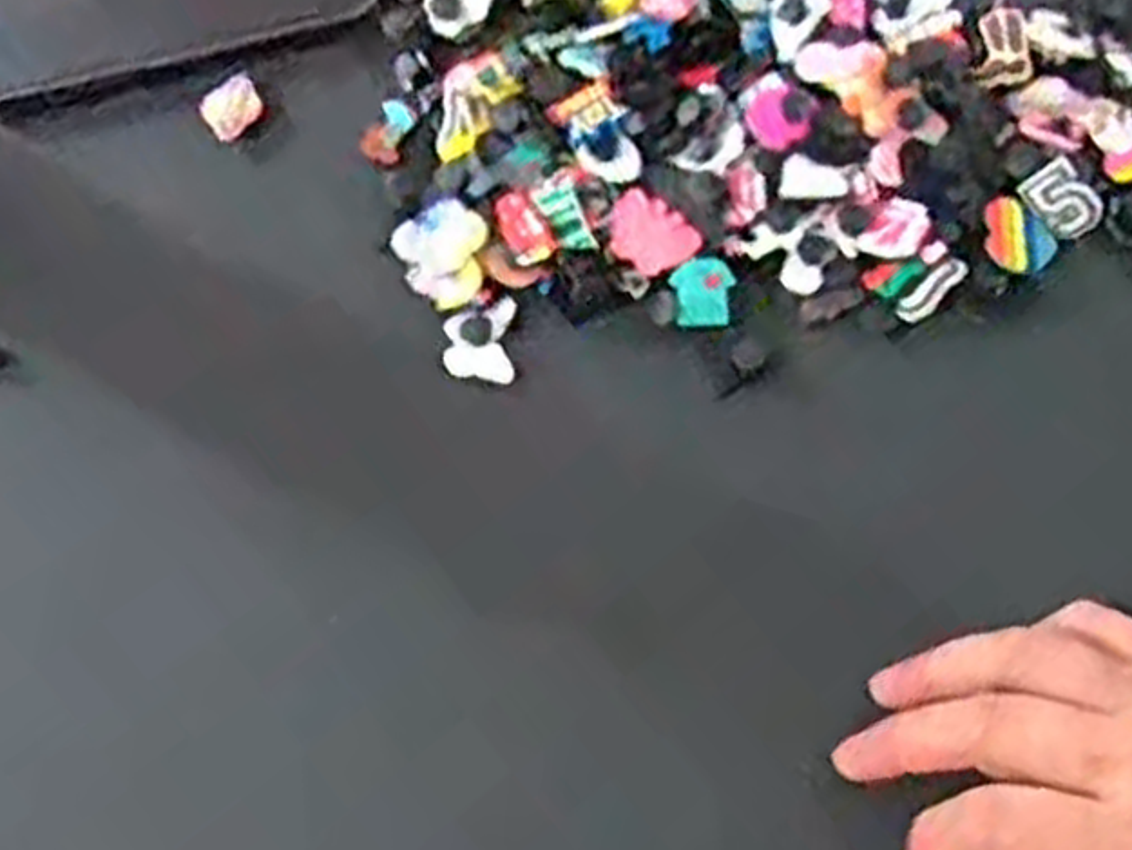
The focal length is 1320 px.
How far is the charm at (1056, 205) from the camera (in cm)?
44.4
